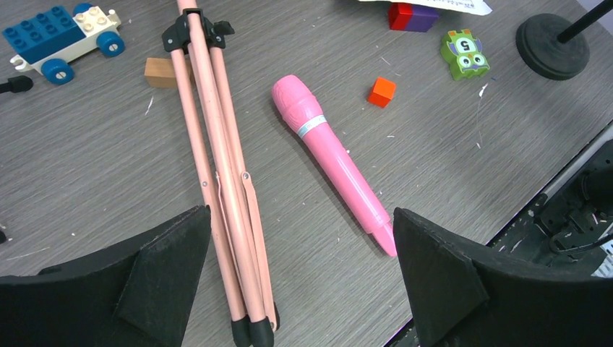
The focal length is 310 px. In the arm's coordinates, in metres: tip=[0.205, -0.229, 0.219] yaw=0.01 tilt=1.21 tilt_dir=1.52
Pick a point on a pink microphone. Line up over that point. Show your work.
Pink microphone: pixel (296, 103)
Going straight down, the gripper lands at: (275, 253)
Error right in the picture: about 0.016 m
Error up in the picture: about 0.157 m
Picture right, in the arm's axes = (cos(yaw), sin(yaw)) = (cos(0.01), sin(0.01)) = (1.000, 0.010)
Picture up, in the arm's axes = (-sin(yaw), cos(yaw)) = (-0.010, 1.000)
Move = error right * picture right + error up * picture up = 0.016 * (1.000, 0.010) + 0.157 * (-0.010, 1.000) = (0.014, 0.157) m
New position = tip + move = (0.205, -0.229) + (0.014, 0.157) = (0.219, -0.072) m
Length of the move = sqrt(0.014^2 + 0.157^2) = 0.158 m
Lined up to begin with (within 0.02 m)? 0.158 >= 0.02, so no
